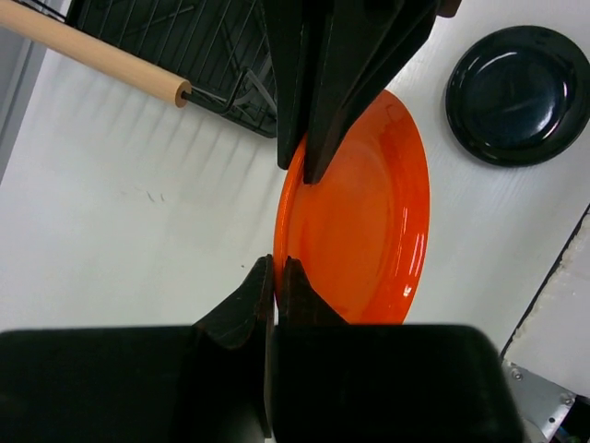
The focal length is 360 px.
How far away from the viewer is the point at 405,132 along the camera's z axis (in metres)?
0.216

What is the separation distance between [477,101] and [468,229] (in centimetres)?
14.3

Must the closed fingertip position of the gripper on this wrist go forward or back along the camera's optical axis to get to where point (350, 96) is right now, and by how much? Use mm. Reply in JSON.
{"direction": "back", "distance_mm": 19}

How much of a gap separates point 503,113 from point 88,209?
1.736 feet

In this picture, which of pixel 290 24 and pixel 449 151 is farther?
pixel 449 151

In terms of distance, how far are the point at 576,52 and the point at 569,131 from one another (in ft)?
0.263

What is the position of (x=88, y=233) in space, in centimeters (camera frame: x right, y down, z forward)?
(-28.8, 1.5, 49.2)

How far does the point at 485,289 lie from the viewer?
42.2cm

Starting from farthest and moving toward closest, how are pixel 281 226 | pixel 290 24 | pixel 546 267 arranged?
pixel 546 267
pixel 281 226
pixel 290 24

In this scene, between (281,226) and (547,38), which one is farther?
(547,38)

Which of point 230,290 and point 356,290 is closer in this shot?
point 356,290

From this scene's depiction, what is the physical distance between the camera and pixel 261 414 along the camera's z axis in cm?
7.1

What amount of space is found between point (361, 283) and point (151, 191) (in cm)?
35.4

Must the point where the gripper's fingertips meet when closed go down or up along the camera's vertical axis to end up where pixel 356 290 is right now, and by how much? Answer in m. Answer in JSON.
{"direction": "down", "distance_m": 0.022}

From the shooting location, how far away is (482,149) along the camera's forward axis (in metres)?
0.395

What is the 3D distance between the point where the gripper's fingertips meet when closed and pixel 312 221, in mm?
40

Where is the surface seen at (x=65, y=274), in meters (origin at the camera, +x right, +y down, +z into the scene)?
(-0.327, 0.074, 0.502)

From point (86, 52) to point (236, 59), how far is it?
0.218m

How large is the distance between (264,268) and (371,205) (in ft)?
0.342

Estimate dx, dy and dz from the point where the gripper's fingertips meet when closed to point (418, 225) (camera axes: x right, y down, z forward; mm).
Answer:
(83, -16, 80)

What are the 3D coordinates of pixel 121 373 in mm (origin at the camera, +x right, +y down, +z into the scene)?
(-15, 13, 31)

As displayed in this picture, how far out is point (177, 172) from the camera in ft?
1.530

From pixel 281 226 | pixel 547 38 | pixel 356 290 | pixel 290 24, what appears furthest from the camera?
pixel 547 38

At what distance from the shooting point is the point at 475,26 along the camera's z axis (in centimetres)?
40.2

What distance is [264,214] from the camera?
1.489 feet

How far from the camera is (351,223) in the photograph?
20.4cm

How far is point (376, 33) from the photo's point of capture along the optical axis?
3.91 inches
